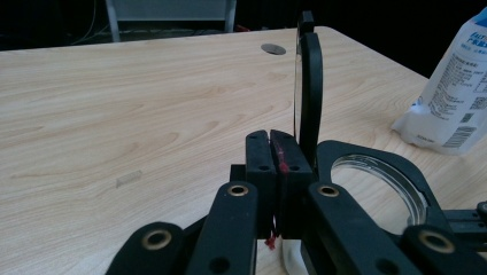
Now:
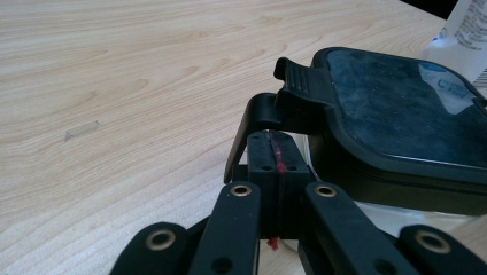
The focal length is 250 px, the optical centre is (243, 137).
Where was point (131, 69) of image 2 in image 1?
[164, 122]
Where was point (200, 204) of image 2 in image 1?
hidden
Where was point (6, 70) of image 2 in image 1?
[65, 122]
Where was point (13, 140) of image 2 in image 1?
[76, 185]
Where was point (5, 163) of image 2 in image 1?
[73, 205]
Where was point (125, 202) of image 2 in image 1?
hidden
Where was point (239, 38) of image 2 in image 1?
[251, 94]
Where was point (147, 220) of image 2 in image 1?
hidden
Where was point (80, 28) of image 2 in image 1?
[120, 82]
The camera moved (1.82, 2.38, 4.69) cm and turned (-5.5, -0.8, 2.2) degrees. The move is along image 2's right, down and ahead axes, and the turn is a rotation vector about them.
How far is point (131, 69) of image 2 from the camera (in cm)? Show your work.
Match in image 1: (164, 122)
Lens distortion: small
Without the rotation = (164, 122) rotated by (5.5, 0.8, -2.2) degrees = (166, 101)
Disparity in x = 166 - 131 = 35 px
Pixels from centre = 166 - 243 = -77 px
Depth = (focal length * move right - pixels from centre * move ahead) / disparity = (250 * 1.82 - (-77) * 4.69) / 35 = (455 - (-361.13)) / 35 = 816.13 / 35 = 23.3 cm
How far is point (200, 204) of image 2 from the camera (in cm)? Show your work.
Match in image 1: hidden, so can't triangulate
Estimated depth ~ 15.0 cm
